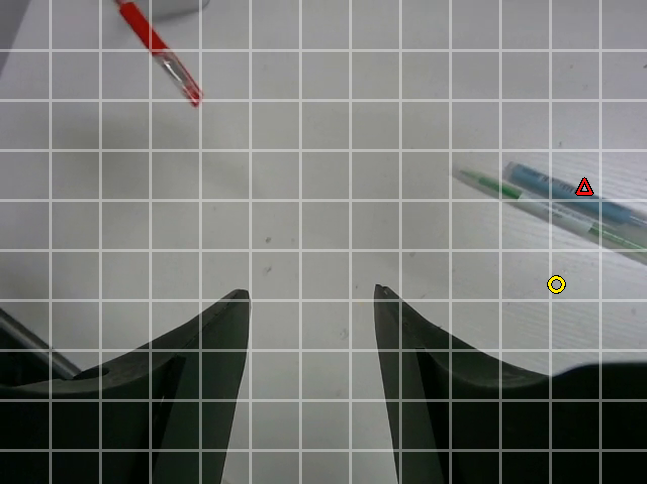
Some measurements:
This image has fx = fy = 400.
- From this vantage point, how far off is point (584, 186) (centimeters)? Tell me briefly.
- The camera's distance to point (584, 186) comes out to 26.9 cm.
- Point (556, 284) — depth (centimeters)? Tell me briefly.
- Point (556, 284) sits 26.7 cm from the camera.
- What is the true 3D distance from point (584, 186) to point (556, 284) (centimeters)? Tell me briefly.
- Going straight from point (584, 186) to point (556, 284) covers 7.0 cm.
